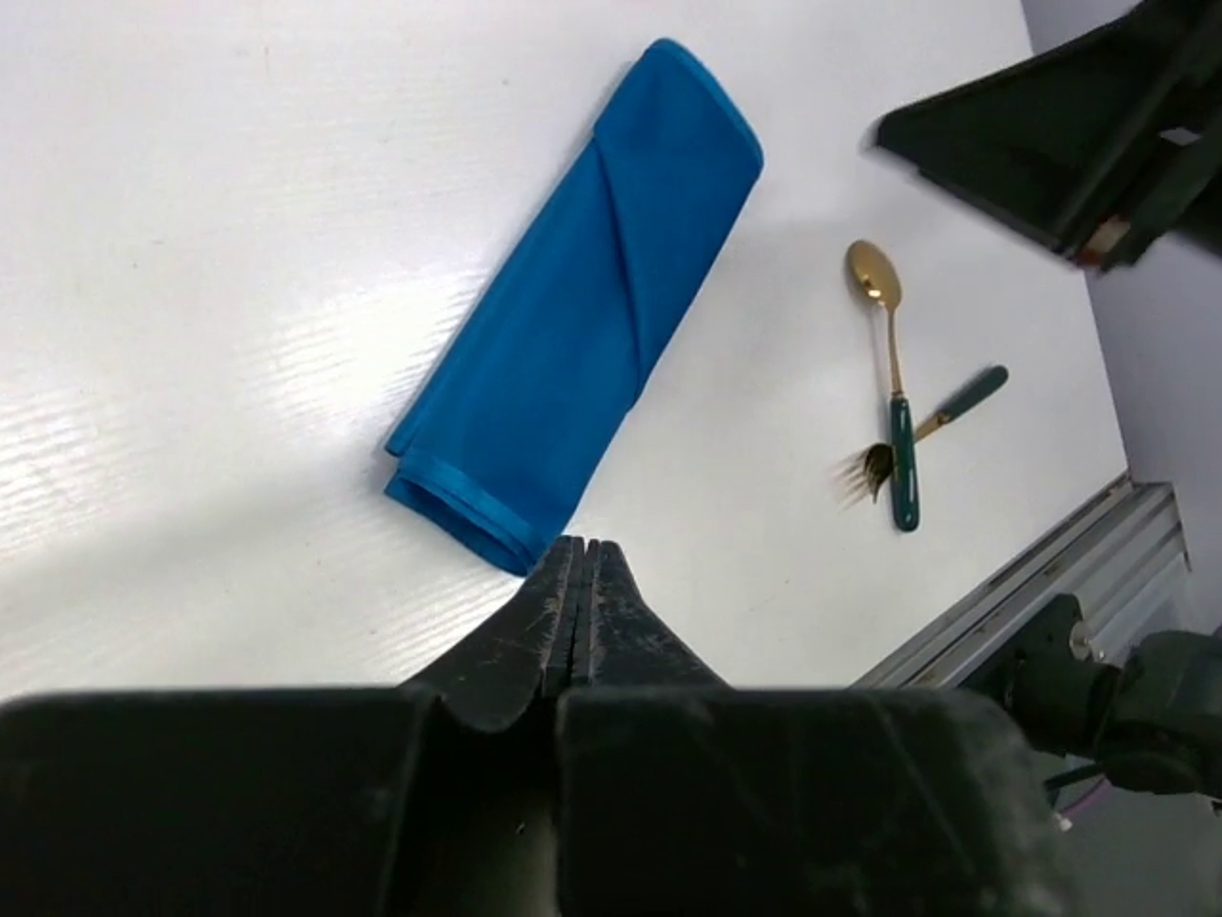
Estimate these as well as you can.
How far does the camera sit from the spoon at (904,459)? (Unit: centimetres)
45.9 cm
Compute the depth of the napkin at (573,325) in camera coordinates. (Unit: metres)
0.326 m
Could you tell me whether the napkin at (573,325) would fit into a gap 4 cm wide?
no
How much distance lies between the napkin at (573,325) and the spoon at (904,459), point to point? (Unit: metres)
0.243 m
